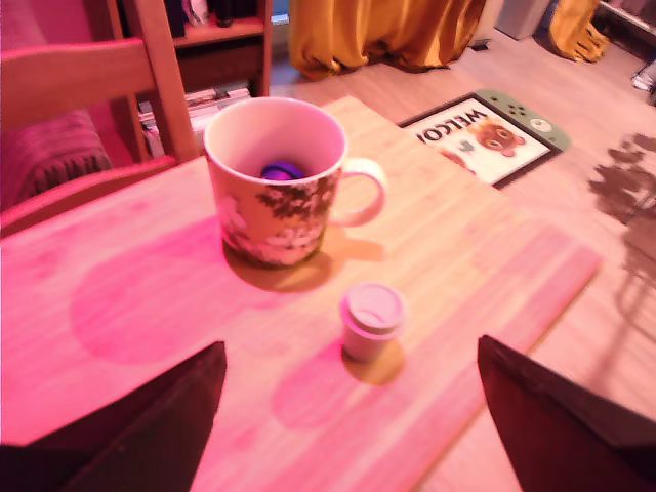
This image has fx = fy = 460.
Does the cup have a width larger than 13 cm? Answer: no
The welcome mat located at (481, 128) and the cup: which of them is farther from the lens? Use a full sentence. Answer: Between the welcome mat and the cup, the object deeper in the scene is the welcome mat.
Depth to the capsule, please. Use a full sentence. Answer: The capsule lies at roughly 23.4 cm from the camera.
